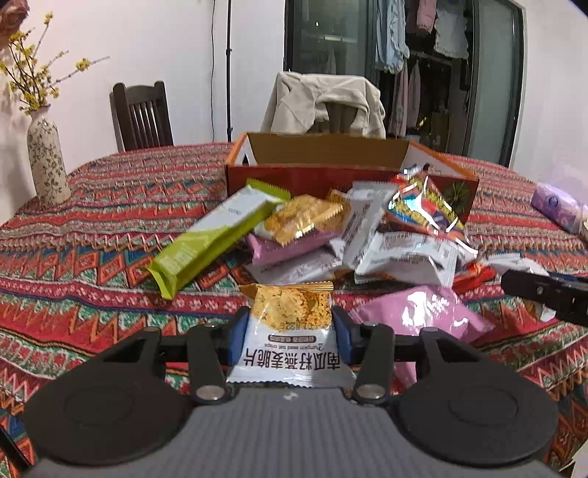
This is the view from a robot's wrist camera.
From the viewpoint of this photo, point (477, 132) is 2021 millimeters away.
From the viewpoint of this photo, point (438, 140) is 3454 millimeters away.
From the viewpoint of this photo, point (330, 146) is 488 millimeters away.
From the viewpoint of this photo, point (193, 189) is 409 millimeters away.
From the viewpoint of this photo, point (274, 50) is 1579 millimeters away.
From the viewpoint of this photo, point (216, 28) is 1337 millimeters away.
